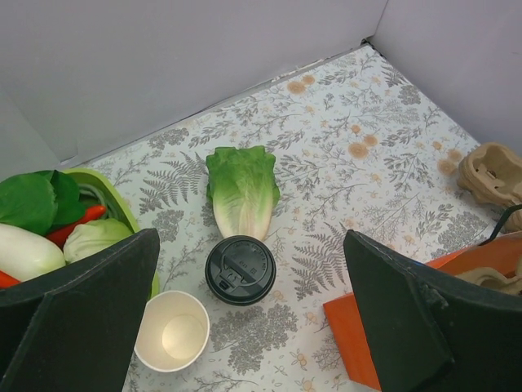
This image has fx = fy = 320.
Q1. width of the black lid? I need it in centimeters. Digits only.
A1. 8.8

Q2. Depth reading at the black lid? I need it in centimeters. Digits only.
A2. 39.8

